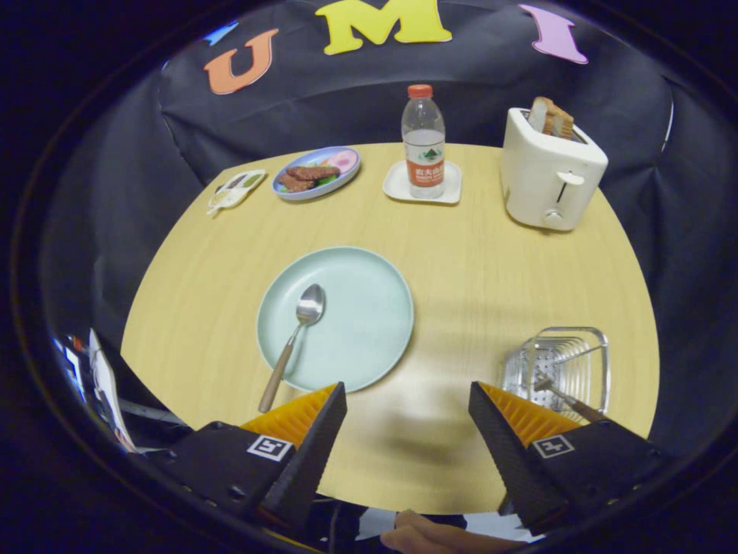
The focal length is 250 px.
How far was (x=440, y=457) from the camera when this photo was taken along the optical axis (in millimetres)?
190

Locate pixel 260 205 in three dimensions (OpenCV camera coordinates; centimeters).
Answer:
(-25.9, -18.7, 51.6)

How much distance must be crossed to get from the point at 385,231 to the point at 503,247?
7.19 inches

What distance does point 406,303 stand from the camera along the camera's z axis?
0.941ft

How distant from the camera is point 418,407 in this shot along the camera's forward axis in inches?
9.18

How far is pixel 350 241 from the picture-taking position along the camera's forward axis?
1.279ft

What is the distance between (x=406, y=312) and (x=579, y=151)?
0.33 metres

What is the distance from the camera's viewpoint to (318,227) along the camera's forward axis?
1.399 ft

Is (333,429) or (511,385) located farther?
(511,385)

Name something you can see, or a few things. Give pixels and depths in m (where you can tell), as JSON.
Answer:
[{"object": "spoon", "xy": [293, 342], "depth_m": 0.286}, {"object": "white toaster", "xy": [549, 173], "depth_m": 0.221}, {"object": "pale green plate", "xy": [364, 323], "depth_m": 0.302}, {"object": "water bottle", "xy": [423, 142]}, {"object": "small dish", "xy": [235, 189], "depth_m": 0.570}, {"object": "wire cutlery holder", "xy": [563, 368]}]

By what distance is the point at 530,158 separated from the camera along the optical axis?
0.743 ft

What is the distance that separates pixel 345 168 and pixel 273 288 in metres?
0.34

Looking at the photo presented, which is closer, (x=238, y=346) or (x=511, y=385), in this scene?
(x=511, y=385)

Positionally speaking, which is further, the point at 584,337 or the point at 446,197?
the point at 446,197

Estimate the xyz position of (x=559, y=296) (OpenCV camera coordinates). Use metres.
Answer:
(0.248, 0.029, 0.256)

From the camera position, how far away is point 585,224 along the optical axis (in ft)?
0.98

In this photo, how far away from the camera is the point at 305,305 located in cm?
32.7

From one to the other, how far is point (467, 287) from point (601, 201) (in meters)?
0.40
